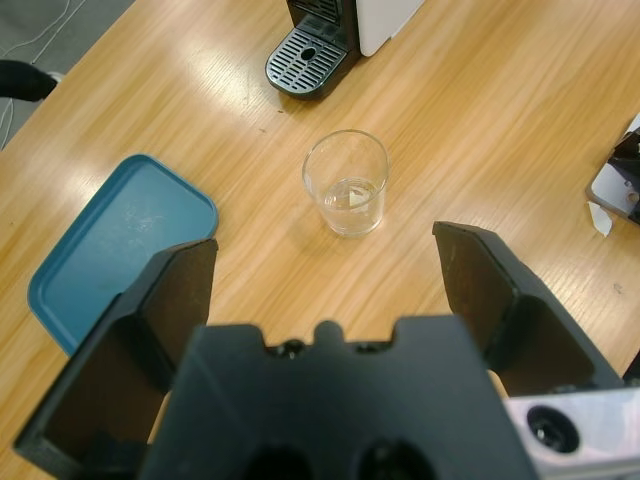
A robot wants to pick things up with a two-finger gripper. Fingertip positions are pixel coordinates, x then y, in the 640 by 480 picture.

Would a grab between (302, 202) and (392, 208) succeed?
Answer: Yes

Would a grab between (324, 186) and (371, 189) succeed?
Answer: No

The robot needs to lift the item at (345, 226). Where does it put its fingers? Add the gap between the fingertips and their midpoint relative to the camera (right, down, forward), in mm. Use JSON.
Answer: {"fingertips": [[300, 189], [397, 164]], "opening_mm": 90, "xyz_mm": [19, -75, 270]}

